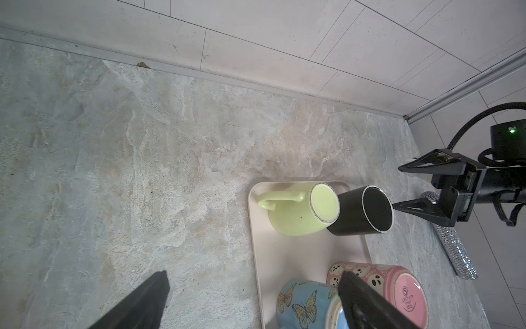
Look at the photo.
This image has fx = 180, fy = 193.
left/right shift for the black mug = right by 0.206 m
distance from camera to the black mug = 0.342 m
